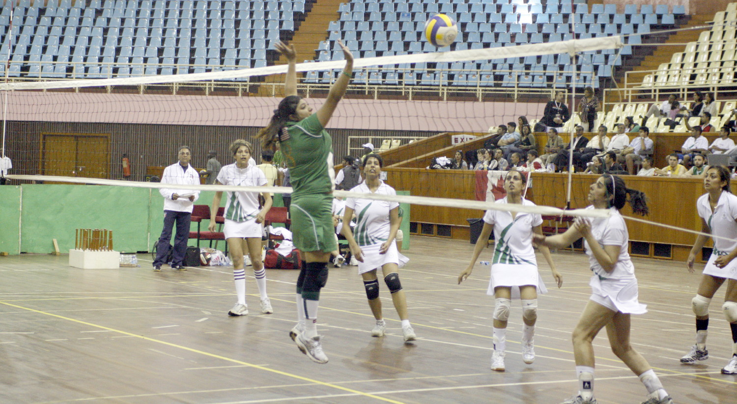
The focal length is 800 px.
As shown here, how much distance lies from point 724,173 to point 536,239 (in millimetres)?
2422

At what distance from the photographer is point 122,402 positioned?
466cm

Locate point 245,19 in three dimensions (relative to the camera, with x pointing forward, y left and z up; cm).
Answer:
(2752, 426, 630)

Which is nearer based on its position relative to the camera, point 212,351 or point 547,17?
point 212,351

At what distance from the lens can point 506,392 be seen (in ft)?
17.1

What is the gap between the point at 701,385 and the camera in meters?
5.60

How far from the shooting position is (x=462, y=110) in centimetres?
2234

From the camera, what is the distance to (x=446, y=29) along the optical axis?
7.39 meters

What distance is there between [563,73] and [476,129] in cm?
322

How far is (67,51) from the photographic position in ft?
86.9

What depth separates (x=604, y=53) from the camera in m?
24.2

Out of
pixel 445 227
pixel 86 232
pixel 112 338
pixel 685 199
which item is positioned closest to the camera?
pixel 112 338

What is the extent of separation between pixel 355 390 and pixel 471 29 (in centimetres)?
2185

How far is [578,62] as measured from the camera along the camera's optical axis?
23375 millimetres

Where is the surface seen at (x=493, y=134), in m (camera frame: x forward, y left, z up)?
(20.81, -3.26, 1.76)

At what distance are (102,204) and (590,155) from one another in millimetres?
9915

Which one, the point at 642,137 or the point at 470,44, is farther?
the point at 470,44

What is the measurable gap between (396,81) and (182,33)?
8.02 metres

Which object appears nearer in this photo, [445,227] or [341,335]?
[341,335]

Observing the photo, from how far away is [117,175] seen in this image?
2291cm

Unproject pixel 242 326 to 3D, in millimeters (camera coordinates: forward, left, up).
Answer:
(7438, 1173, -1167)

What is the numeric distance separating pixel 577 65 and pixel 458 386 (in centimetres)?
1848

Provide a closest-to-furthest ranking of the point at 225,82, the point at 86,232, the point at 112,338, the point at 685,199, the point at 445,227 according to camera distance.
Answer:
1. the point at 112,338
2. the point at 86,232
3. the point at 685,199
4. the point at 445,227
5. the point at 225,82
